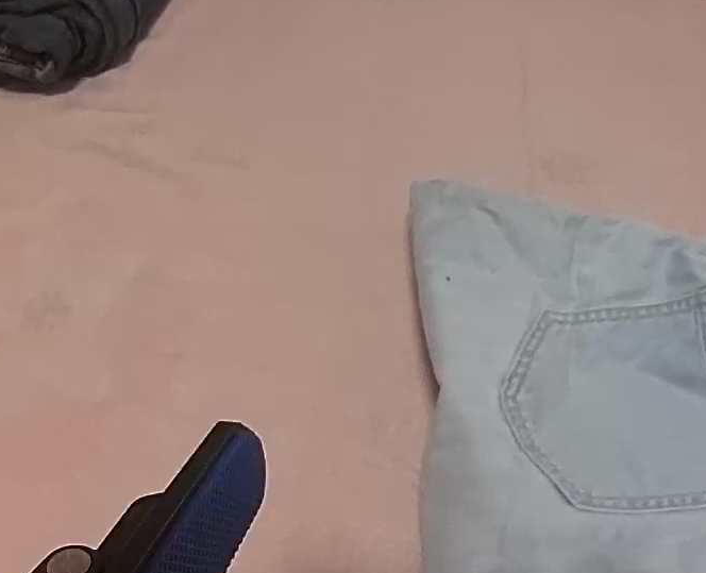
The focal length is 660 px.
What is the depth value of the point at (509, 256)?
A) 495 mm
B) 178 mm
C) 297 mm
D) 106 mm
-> C) 297 mm
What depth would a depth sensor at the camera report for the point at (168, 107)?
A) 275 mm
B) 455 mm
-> B) 455 mm
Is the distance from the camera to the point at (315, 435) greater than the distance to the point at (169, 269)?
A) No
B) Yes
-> A) No
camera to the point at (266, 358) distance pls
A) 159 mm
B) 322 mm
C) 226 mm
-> B) 322 mm
